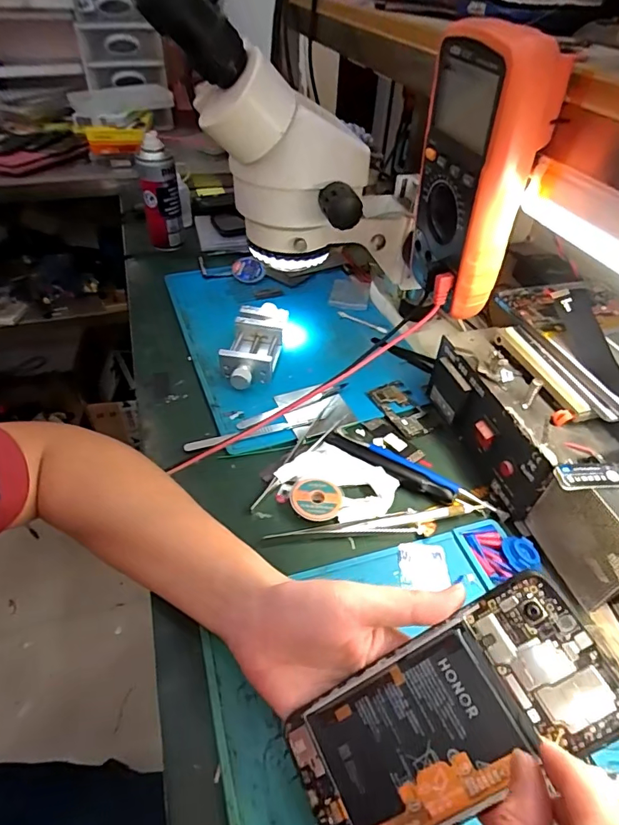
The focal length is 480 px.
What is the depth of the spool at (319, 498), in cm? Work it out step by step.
Edge pixels: (289, 501), (343, 501)
Actual size ≈ 4.6 cm
Size in pixels = 343 - 289 = 54 px
Distance = focal length × actual size / size in pixels = 480 × 4.6 / 54 = 40.9 cm
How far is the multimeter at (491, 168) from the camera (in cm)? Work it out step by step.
Edge pixels: (528, 27), (451, 316)
Actual size ≈ 21.3 cm
Size in pixels = √((528 - 451)² + (316 - 27)²) = 299 px
Distance = focal length × actual size / size in pixels = 480 × 21.3 / 299 = 34.2 cm
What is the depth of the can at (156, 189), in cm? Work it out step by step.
Edge pixels: (149, 131), (171, 249)
Actual size ≈ 17.4 cm
Size in pixels = √((171 - 149)² + (249 - 131)²) = 120 px
Distance = focal length × actual size / size in pixels = 480 × 17.4 / 120 = 69.6 cm
